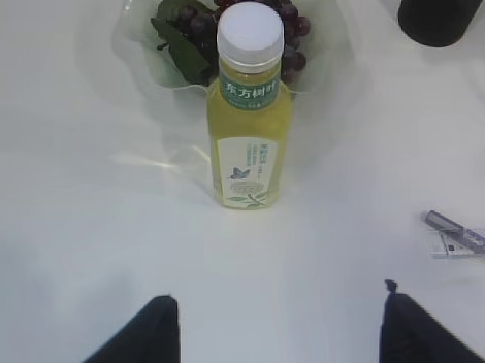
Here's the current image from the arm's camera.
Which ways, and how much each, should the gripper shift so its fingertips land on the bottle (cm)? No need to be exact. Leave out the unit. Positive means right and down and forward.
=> [-2, -2, +23]
